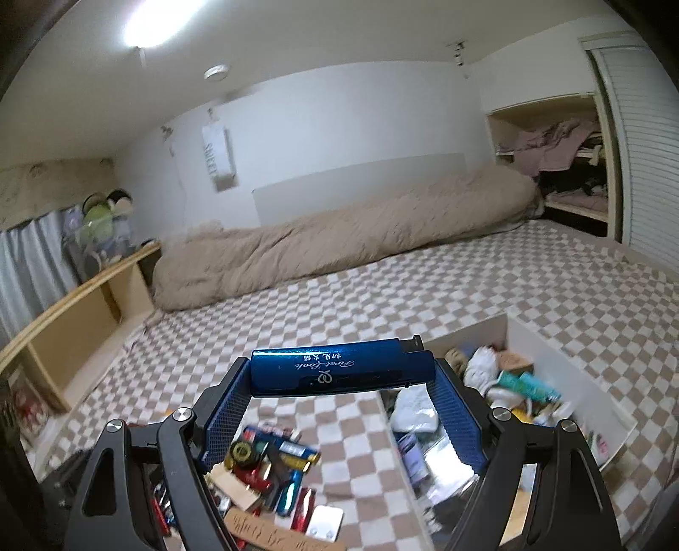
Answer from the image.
Tell me the distance between the camera and the spot at 241,504. No need to be exact. Don't use digits.
twenty-six centimetres
i need the depth for the spot at 378,210
No need to be exact. Don't use digits.
one hundred five centimetres
Looking at this photo, is the spot at 194,341 farther from the camera than the spot at 549,393? Write 1 for yes and 0 for no.
1
The spot at 448,488 — depth? No need to be exact. Don't use digits.
twenty centimetres
